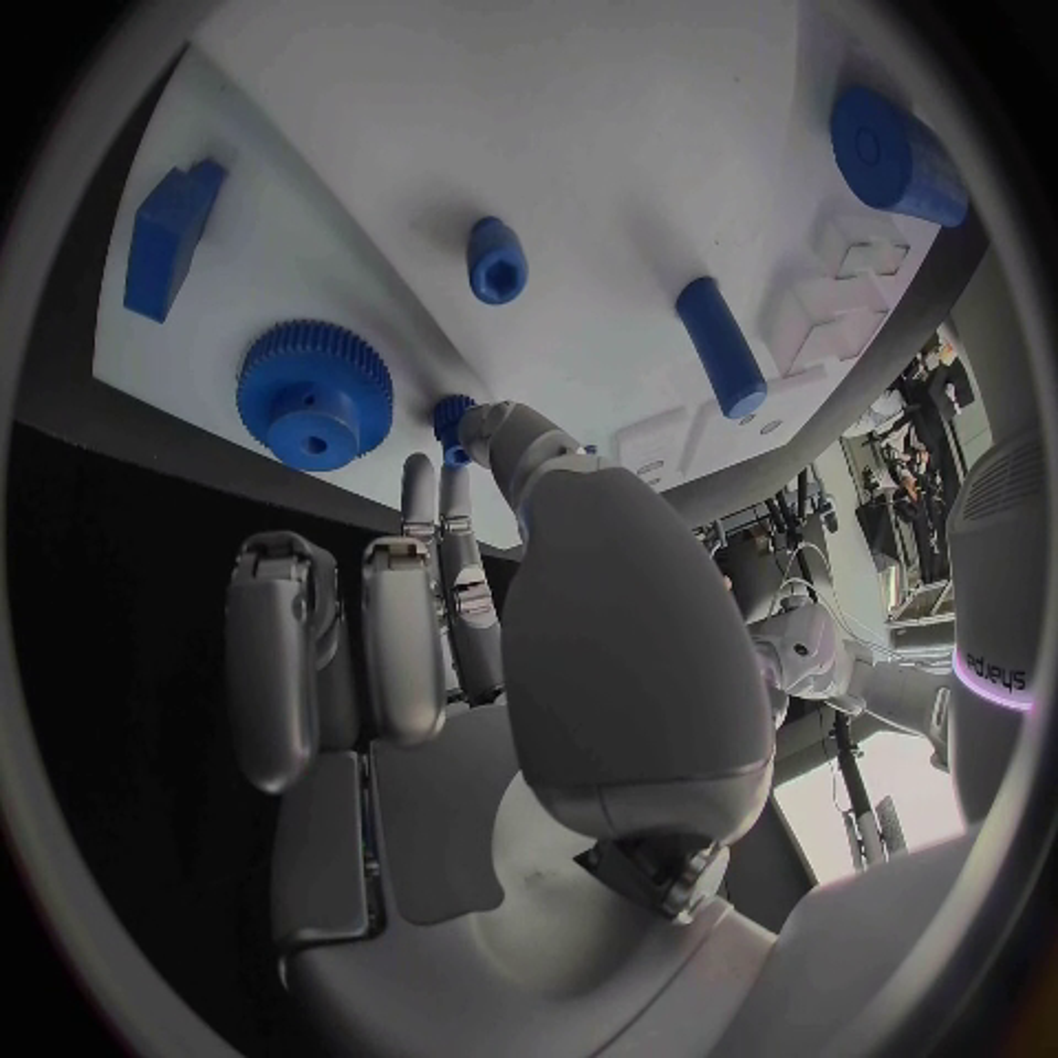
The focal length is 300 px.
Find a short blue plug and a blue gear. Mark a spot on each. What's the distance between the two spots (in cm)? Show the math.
Short blue plug: pixel (497, 258), depth ≈ 5.1 cm
Blue gear: pixel (316, 391), depth ≈ 8.1 cm
Offset in the image plane ≈ 6.4 cm
Depth offset = 8.1 − 5.1 = 3.0 cm
Straight-line distance = √(offset in the image plane² + depth offset²) = √(6.4² + 3.0²) = 7.1 cm
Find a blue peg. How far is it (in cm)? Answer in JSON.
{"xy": [721, 342], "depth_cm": 7.2}
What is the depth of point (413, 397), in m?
0.119
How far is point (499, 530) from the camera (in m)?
0.309
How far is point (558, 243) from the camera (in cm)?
6.3
